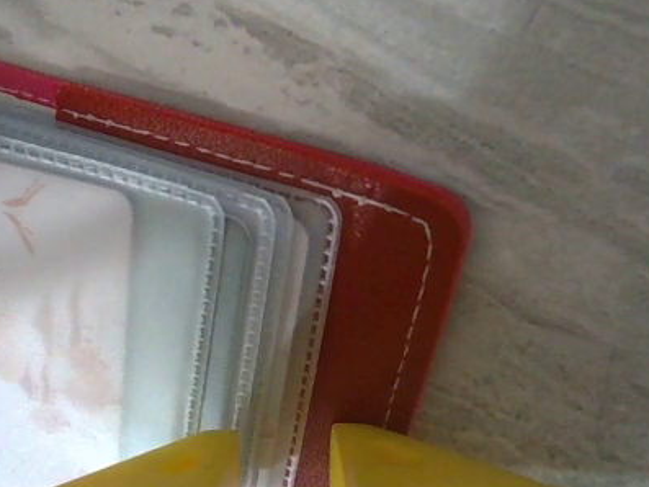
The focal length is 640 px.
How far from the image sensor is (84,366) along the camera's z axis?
3.80 inches

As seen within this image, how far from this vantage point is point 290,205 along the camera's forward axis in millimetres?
80

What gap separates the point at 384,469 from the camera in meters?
0.08

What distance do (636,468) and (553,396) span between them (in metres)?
0.01

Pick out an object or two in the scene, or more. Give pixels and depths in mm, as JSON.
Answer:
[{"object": "red cover", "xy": [384, 280], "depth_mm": 81}]

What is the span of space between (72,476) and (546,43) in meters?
0.10

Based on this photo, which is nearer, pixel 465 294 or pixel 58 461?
pixel 465 294

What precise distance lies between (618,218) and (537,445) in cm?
3.3

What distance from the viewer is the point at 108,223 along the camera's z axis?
86 millimetres

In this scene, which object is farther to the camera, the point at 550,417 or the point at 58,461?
the point at 58,461

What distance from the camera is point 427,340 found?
0.274 ft

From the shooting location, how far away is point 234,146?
8.1 centimetres

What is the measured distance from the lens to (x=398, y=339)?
8.4 cm

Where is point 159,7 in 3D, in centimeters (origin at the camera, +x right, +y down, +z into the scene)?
(-2.1, -3.0, 7.8)

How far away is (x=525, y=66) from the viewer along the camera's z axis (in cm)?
6.7

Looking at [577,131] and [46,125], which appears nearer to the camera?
[577,131]

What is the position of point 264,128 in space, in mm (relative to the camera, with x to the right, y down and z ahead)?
(-8, -15, 80)

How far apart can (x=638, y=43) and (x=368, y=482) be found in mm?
54
